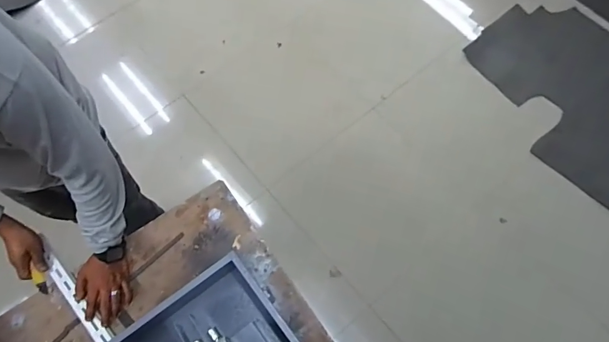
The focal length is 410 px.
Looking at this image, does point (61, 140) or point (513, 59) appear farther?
point (513, 59)

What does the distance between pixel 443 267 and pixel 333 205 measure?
26.71 inches

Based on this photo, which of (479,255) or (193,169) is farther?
(479,255)

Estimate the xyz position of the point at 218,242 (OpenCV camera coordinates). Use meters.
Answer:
(-0.192, 0.160, 0.911)

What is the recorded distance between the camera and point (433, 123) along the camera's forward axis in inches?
80.80

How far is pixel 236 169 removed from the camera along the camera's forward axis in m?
2.012

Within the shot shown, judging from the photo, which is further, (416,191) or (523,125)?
(416,191)

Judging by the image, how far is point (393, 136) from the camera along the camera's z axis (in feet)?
6.909

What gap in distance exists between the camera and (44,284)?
0.849m

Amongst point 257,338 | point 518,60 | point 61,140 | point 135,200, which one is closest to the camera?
point 61,140

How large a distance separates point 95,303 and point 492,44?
6.744 ft

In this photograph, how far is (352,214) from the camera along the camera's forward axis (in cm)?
221.9

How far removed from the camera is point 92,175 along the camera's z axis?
70.0 centimetres

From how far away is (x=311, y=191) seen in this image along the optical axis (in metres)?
2.162

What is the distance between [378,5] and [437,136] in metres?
0.687

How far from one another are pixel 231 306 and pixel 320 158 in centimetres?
135.9

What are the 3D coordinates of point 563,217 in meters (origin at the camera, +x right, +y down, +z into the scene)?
(1.160, 0.210, 1.866)

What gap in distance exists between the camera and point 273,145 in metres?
2.062

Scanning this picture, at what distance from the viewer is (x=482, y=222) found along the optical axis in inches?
81.82

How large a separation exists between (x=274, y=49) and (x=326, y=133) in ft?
1.580

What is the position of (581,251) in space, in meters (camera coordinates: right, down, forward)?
(1.238, 0.361, 1.859)

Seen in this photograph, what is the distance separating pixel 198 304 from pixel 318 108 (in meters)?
1.403

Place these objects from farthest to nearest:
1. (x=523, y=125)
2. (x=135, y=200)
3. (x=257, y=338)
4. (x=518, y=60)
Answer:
(x=518, y=60)
(x=523, y=125)
(x=135, y=200)
(x=257, y=338)
